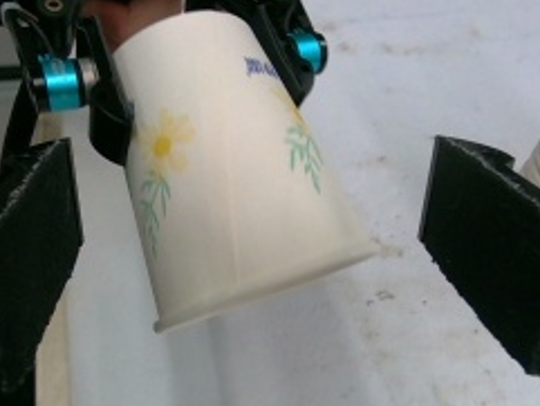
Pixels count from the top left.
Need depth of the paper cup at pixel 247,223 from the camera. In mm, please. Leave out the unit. 114
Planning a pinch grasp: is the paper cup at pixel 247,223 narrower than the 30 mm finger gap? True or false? False.
